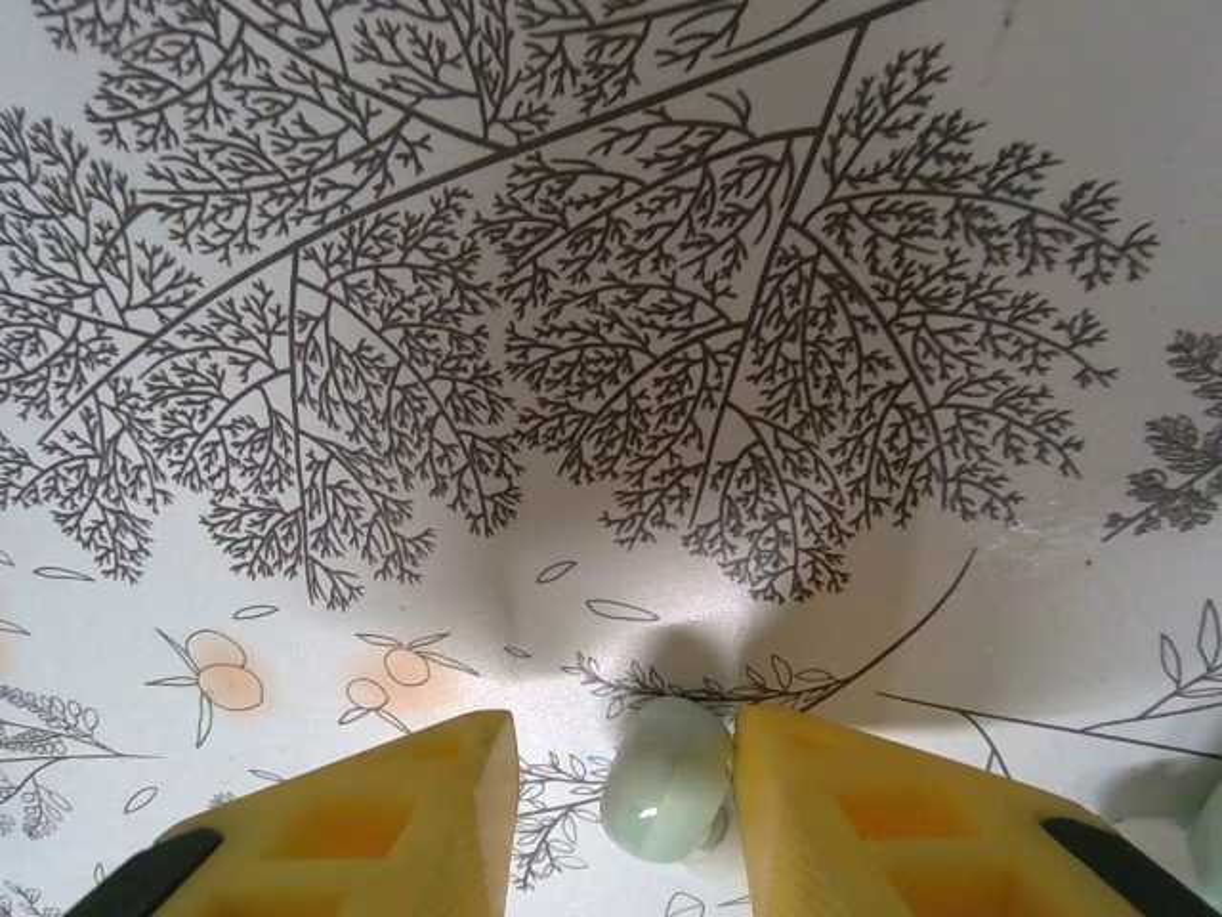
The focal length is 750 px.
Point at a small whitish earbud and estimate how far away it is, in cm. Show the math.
Pixel: (669, 782)
Endpoints: (651, 861), (693, 704)
Apparent span = sqrt((693 - 651)^2 + (861 - 704)^2) = 163 px
Actual span ≈ 2.0 cm
Distance from the camera = focal length * actual span / apparent span = 750 * 2.0 / 163 = 9.2 cm
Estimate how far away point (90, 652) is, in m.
0.11
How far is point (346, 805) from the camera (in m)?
0.07
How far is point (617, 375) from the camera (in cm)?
8.2
